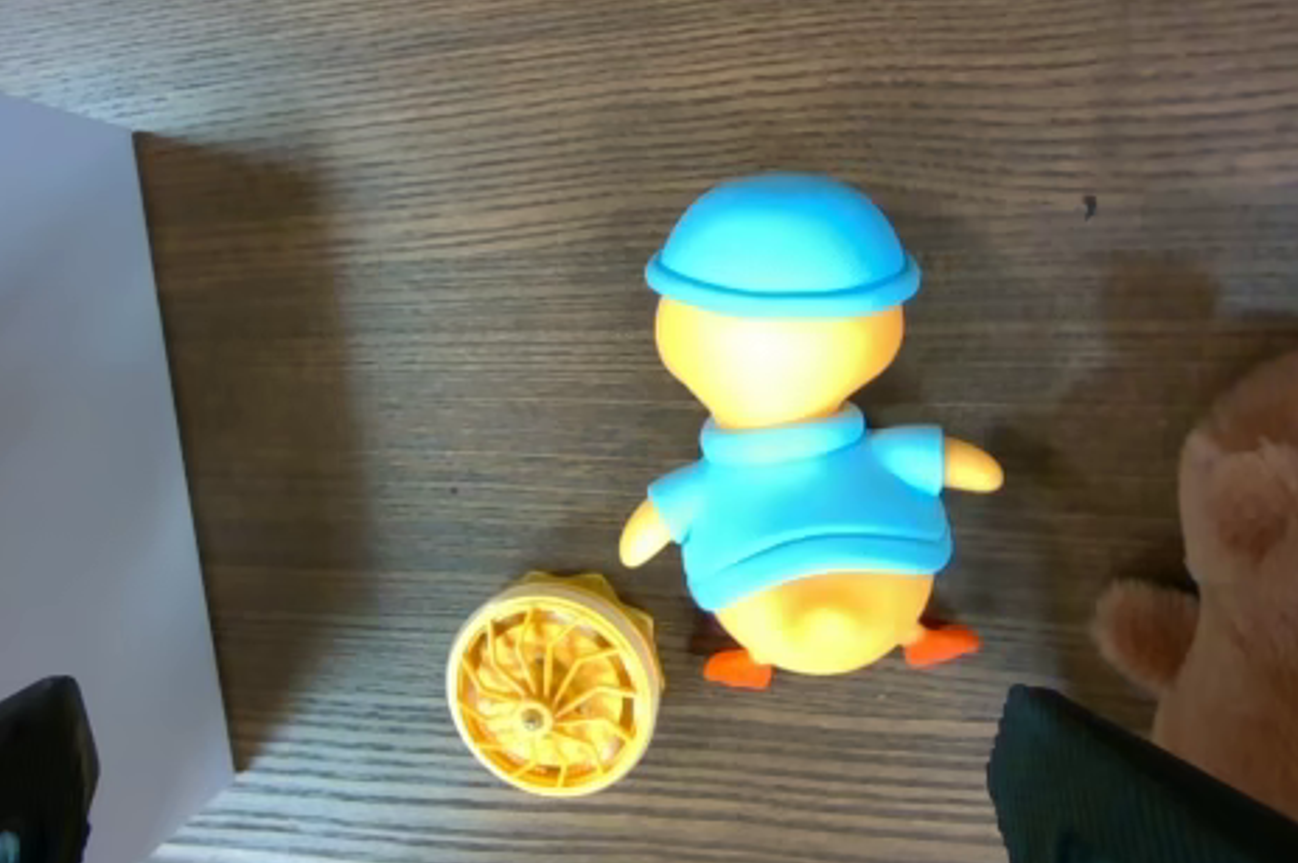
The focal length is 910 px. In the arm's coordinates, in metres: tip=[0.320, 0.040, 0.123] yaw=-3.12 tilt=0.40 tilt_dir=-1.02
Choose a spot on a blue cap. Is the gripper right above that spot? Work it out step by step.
Blue cap: at (786, 250)
Spot straight below the gripper: (652, 515)
Gap right in the image ≈ 0.025 m
Gap up in the image ≈ 0.055 m
Image right, in the arm's axes = (cos(yaw), sin(yaw)) = (cos(-3.12), sin(-3.12)) = (-1.000, -0.022)
Image up, in the arm's axes = (-sin(yaw), cos(yaw)) = (0.022, -1.000)
Move = gap right × image right + gap up × image up = 0.025 × (-1.000, -0.022) + 0.055 × (0.022, -1.000) = (-0.024, -0.056) m
New position = tip + move = (0.320, 0.040) + (-0.024, -0.056) = (0.296, -0.016) m
Length of the move = √((-0.024)² + (-0.056)²) = 0.061 m
Lined up (within 0.02 m)? 0.061 ≥ 0.02, so no
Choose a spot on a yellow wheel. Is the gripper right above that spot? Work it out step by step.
Yellow wheel: at (553, 679)
Spot straight below the gripper: (652, 515)
Gap right in the image ≈ -0.024 m
Gap up in the image ≈ -0.042 m
Image right, in the arm's axes = (cos(yaw), sin(yaw)) = (cos(-3.12), sin(-3.12)) = (-1.000, -0.022)
Image up, in the arm's axes = (-sin(yaw), cos(yaw)) = (0.022, -1.000)
Move = gap right × image right + gap up × image up = -0.024 × (-1.000, -0.022) + (-0.042) × (0.022, -1.000) = (0.023, 0.043) m
New position = tip + move = (0.320, 0.040) + (0.023, 0.043) = (0.343, 0.083) m
Length of the move = √(0.023² + 0.043²) = 0.049 m
Lined up (within 0.02 m)? 0.049 ≥ 0.02, so no
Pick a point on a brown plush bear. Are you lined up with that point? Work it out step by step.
Brown plush bear: at (1296, 662)
Spot straight below the gripper: (652, 515)
Gap right in the image ≈ 0.109 m
Gap up in the image ≈ -0.013 m
Image right, in the arm's axes = (cos(yaw), sin(yaw)) = (cos(-3.12), sin(-3.12)) = (-1.000, -0.022)
Image up, in the arm's axes = (-sin(yaw), cos(yaw)) = (0.022, -1.000)
Move = gap right × image right + gap up × image up = 0.109 × (-1.000, -0.022) + (-0.013) × (0.022, -1.000) = (-0.109, 0.011) m
New position = tip + move = (0.320, 0.040) + (-0.109, 0.011) = (0.211, 0.051) m
Length of the move = √((-0.109)² + 0.011²) = 0.110 m
Lined up (within 0.02 m)? 0.110 ≥ 0.02, so no
